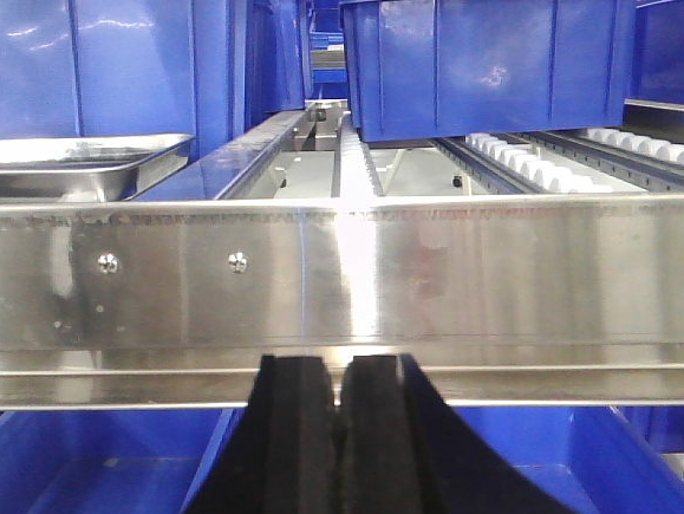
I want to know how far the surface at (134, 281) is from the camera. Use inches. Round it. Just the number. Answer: 10
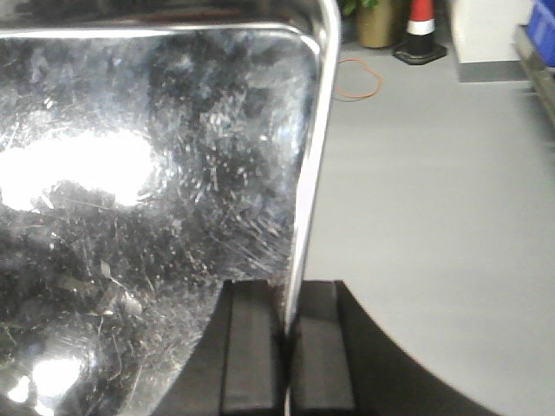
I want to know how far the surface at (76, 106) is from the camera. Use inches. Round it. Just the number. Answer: 8
